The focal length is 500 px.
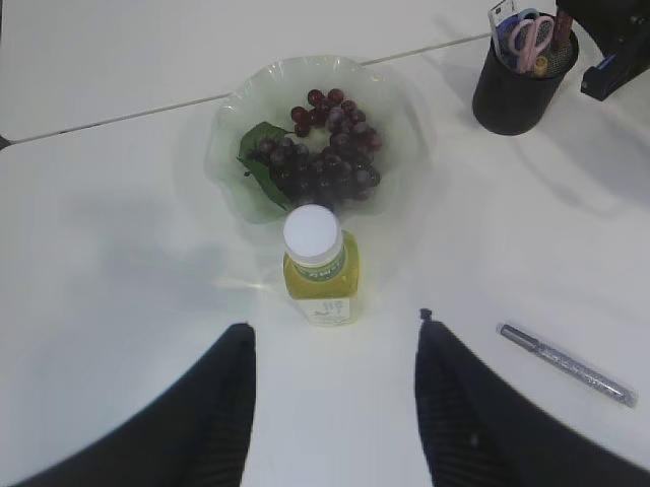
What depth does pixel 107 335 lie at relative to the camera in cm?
53.2

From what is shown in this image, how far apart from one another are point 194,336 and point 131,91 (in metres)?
0.34

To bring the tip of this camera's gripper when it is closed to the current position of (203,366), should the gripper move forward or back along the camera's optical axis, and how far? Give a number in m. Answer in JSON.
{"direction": "back", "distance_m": 0.025}

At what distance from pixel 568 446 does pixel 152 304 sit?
1.707 ft

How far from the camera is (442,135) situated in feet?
1.91

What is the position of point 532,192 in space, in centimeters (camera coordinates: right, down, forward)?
(22.4, -3.9, 54.5)

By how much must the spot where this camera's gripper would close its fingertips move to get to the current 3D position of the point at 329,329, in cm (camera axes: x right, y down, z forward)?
(0.1, 7.2, 39.0)

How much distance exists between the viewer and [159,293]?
0.54 metres

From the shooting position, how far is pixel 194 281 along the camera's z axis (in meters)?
0.54

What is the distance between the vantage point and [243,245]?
0.56 meters

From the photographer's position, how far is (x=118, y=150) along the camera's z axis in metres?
0.62

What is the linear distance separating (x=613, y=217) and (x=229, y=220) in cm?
41.3

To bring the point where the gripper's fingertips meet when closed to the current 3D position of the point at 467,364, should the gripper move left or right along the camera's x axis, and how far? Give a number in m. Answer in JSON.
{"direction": "right", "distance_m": 0.025}

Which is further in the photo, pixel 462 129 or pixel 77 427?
pixel 462 129

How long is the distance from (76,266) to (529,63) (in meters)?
0.53

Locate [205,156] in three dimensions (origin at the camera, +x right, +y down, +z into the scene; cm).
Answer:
(-14.5, -8.6, 60.1)

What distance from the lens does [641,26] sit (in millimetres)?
365

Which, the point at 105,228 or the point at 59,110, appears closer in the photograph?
the point at 105,228

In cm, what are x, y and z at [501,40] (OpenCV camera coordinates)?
(17.4, -18.7, 50.1)

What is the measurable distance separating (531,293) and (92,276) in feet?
1.53

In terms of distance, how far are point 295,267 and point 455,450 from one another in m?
0.30

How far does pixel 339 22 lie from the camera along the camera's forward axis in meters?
0.66

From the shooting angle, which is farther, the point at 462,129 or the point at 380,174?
the point at 462,129

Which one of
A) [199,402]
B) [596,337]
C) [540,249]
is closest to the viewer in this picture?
[199,402]

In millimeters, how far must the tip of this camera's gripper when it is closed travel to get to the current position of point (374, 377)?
388

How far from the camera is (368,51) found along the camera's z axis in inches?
25.17

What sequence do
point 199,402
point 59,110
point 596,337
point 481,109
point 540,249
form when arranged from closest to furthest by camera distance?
point 199,402 → point 596,337 → point 540,249 → point 481,109 → point 59,110
